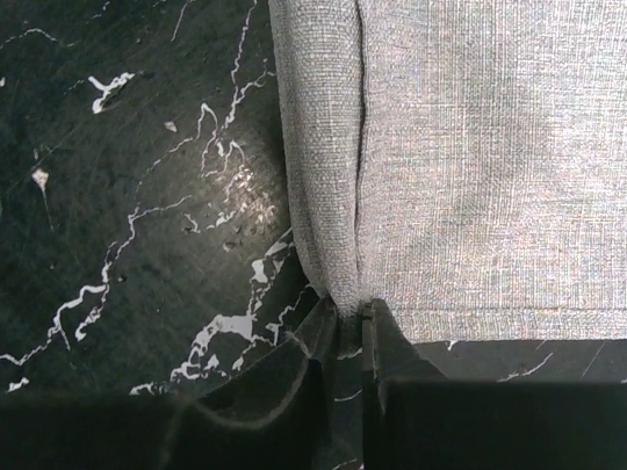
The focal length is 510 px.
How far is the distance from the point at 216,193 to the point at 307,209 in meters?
0.029

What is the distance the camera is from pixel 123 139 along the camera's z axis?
0.158 meters

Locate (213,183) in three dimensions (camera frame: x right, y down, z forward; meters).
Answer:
(-0.030, -0.016, 0.160)

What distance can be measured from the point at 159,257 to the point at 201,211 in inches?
0.81

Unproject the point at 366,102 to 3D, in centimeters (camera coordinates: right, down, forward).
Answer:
(1.6, -3.9, 14.7)

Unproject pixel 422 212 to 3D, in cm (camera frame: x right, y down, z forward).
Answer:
(3.5, -0.7, 15.7)

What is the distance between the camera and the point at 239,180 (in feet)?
0.523

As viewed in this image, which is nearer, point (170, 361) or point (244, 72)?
point (244, 72)

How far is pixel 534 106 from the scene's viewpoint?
0.469 ft

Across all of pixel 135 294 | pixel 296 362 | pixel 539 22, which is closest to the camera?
pixel 296 362

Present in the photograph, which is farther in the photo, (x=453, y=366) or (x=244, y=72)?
(x=453, y=366)

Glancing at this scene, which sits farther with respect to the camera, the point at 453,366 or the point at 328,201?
the point at 453,366

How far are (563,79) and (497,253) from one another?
2.22 inches

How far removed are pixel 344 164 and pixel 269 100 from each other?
30 millimetres

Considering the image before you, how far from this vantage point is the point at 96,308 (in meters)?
0.173

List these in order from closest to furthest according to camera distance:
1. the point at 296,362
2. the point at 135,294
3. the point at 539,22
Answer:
the point at 296,362, the point at 539,22, the point at 135,294

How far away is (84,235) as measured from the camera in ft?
0.547

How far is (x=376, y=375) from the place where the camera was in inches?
3.34

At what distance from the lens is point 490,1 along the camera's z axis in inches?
5.44

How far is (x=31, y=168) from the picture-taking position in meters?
0.162

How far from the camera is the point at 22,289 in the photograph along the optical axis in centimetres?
17.3

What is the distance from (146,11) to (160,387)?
120 millimetres

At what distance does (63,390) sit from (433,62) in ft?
0.535
